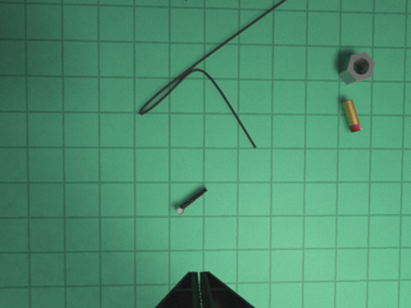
**Question:** relative position of the battery wrt fingertips in gripper coords
(in centimeters)
**Answer:** To get to the battery: 24.9 centimetres right, 13.3 centimetres up and 21.6 centimetres forward.

**Question:** What tool-frame translation puts the tip on the nut (centimeters)?
**Answer:** The move is 26.6 centimetres right, 21.3 centimetres up and 21.8 centimetres forward.

**Question:** Along the tool's pointing axis, how far past the tip is the bolt (centimeters)?
**Answer:** Roughly 22.1 centimetres.

**Question:** What is the lateral distance, with direction, from the gripper tips to the bolt (centimeters)?
**Answer:** About 0.3 centimetres left.

